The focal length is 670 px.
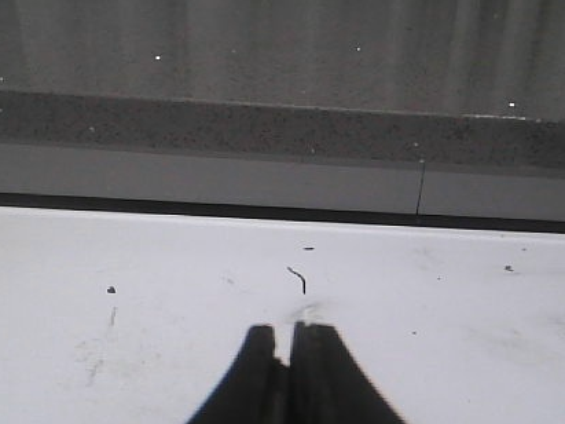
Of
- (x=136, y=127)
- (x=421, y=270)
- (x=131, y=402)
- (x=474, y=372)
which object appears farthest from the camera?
(x=136, y=127)

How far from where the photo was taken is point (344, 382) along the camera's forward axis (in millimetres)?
97

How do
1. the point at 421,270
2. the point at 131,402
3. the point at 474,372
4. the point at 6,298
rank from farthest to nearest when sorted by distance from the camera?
the point at 421,270
the point at 6,298
the point at 474,372
the point at 131,402

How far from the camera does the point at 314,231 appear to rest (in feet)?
1.735

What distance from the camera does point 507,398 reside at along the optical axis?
0.367 metres

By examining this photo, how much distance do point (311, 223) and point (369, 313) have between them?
125 millimetres

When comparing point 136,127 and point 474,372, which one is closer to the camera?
point 474,372

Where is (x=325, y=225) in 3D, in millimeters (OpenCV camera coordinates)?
(34, 10, 539)

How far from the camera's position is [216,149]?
1.714 ft

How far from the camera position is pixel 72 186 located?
0.544 m

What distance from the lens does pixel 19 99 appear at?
50.8 cm

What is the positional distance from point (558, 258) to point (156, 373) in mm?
315

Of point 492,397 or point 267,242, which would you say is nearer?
point 492,397

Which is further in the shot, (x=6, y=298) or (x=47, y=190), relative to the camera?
(x=47, y=190)

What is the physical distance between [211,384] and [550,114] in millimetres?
327

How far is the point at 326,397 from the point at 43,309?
0.365m

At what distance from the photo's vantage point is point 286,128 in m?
0.511

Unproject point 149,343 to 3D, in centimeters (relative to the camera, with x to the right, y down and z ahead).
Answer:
(-7.8, 7.7, 39.6)

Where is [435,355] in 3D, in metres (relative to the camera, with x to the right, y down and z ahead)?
(0.090, 0.085, 0.397)

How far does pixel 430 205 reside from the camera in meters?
0.545

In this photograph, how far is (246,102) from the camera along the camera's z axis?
1.663 ft

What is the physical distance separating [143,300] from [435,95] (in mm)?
282

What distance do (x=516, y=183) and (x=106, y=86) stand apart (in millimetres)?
329
